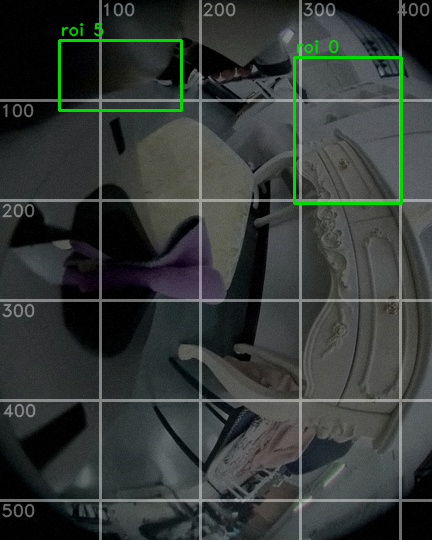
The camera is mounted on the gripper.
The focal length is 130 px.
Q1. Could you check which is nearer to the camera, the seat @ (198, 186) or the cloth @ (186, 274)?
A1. the cloth

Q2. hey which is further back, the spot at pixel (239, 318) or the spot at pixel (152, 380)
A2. the spot at pixel (239, 318)

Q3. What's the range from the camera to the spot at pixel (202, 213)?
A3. approx. 0.178 meters

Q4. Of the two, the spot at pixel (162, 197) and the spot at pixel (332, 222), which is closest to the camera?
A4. the spot at pixel (162, 197)

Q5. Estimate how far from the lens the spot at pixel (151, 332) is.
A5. approx. 0.490 meters

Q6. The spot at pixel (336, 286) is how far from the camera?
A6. approx. 0.204 meters

